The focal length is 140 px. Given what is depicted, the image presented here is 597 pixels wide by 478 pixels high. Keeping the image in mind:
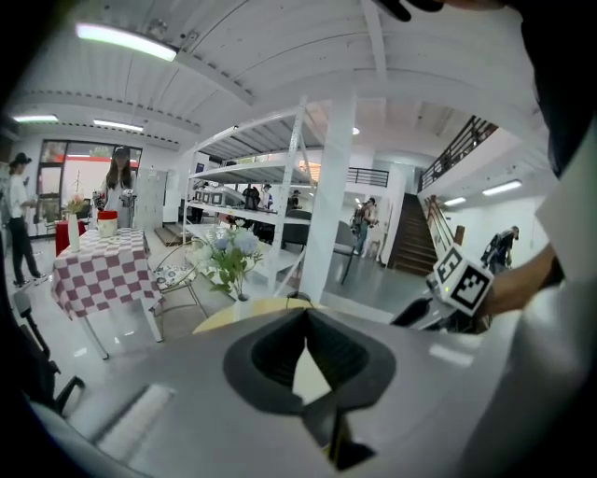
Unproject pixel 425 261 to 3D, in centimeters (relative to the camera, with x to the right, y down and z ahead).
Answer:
(293.9, 55.3, 267.7)

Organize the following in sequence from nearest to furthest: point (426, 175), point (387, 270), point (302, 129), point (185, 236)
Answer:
point (302, 129) → point (185, 236) → point (387, 270) → point (426, 175)

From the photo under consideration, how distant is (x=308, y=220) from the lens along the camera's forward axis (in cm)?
139.0

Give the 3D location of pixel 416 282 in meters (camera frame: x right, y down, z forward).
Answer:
(2.145, 0.821, 2.141)

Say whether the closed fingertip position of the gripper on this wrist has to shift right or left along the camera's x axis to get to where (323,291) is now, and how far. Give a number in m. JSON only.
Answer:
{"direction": "right", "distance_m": 0.239}

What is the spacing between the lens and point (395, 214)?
2587mm

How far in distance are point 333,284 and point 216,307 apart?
1403 mm

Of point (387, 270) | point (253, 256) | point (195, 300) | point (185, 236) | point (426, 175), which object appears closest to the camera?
point (253, 256)

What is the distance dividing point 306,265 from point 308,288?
9.97 inches

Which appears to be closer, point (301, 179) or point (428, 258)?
point (301, 179)

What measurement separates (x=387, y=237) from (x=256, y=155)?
300.0 cm

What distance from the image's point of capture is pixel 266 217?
101.7cm

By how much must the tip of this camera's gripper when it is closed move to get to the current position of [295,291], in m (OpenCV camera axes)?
(-0.075, 0.515, 1.338)

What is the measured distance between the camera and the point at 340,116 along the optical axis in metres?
1.109

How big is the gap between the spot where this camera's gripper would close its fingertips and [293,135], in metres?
1.088

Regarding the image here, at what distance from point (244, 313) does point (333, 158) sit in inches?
53.21

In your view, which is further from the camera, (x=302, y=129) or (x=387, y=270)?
(x=387, y=270)

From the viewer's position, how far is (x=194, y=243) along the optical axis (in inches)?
86.81

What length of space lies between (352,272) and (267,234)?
1.544 meters

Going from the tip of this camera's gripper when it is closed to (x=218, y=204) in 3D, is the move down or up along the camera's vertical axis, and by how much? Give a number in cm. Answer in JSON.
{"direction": "up", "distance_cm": 45.3}

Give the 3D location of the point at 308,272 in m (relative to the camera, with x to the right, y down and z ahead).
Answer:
(0.068, 0.337, 1.386)

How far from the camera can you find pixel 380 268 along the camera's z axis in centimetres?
267.2

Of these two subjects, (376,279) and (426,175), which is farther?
(426,175)

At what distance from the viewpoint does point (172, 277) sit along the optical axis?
0.861 m

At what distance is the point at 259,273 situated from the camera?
109.6cm

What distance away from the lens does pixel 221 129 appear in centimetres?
224.8

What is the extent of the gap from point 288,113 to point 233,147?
44.52 inches
